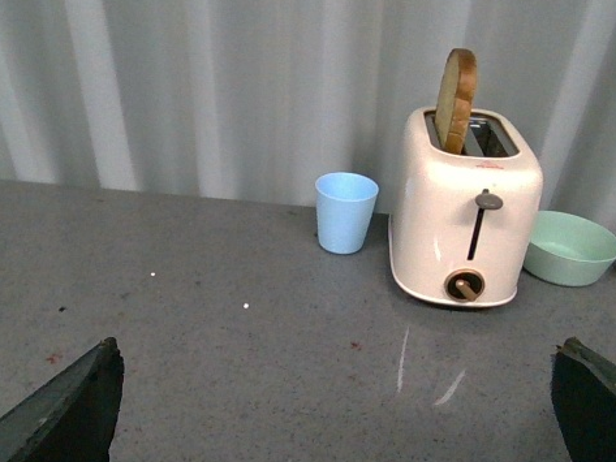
Which is closer to where the photo was taken from, pixel (80, 139) or pixel (581, 406)?

pixel (581, 406)

Which is closer to where the photo was taken from, pixel (233, 267) or pixel (70, 312)?

pixel (70, 312)

Which is closer to where the photo was taken from, pixel (327, 374) or pixel (51, 37)?

pixel (327, 374)

